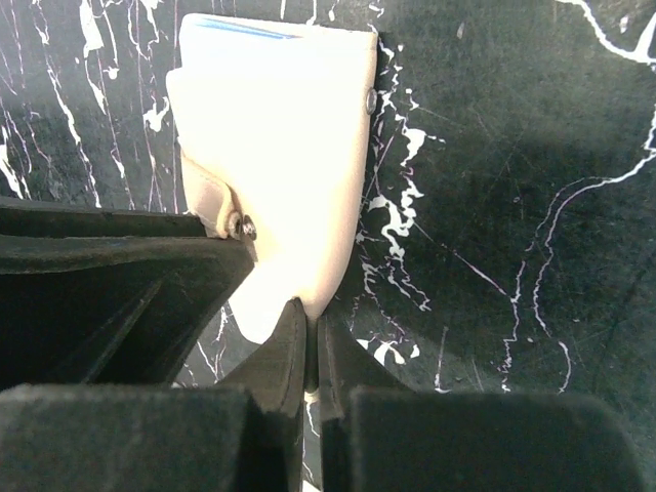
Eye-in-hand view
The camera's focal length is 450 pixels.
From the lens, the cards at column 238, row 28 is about 135 mm away.
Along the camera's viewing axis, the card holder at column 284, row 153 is 127 mm out.
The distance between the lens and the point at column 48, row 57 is 216 mm.
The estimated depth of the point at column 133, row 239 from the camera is 116 mm.
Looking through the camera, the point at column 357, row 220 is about 132 mm away.
